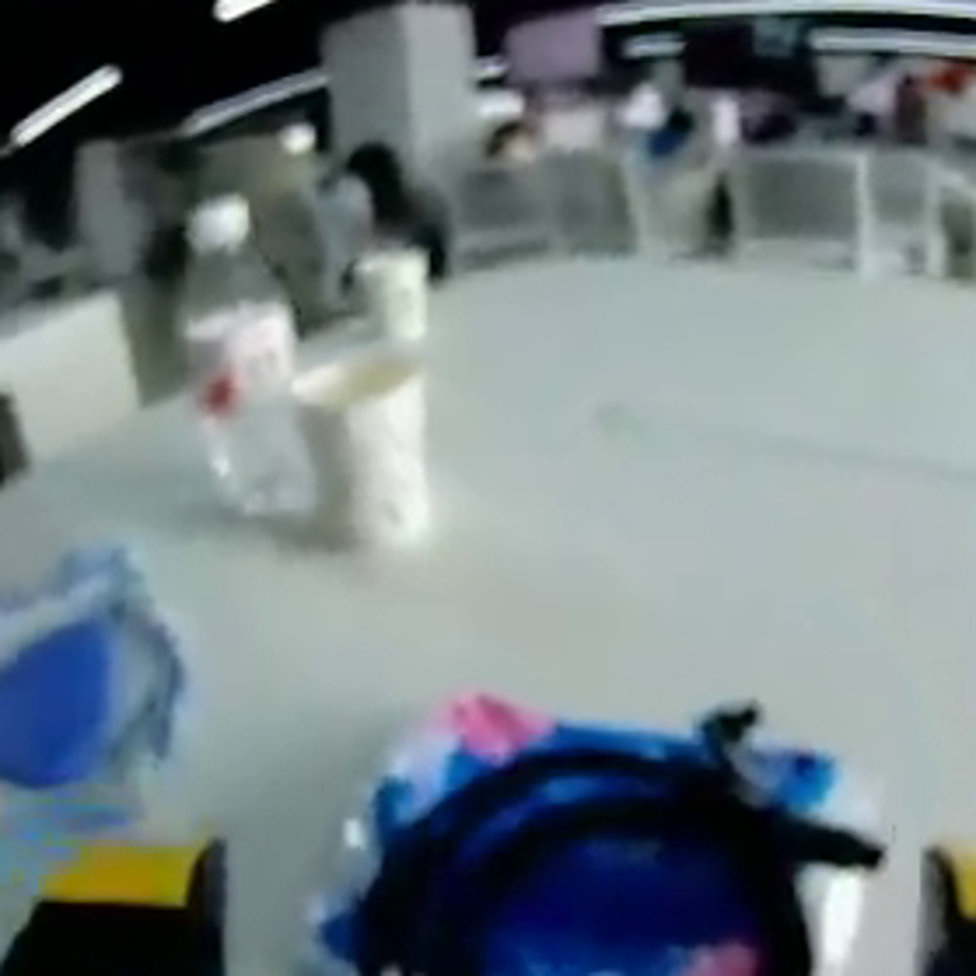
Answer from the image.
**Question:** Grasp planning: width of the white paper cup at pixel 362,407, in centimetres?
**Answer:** 5.4 cm

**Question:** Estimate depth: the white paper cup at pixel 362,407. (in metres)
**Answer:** 0.312 m

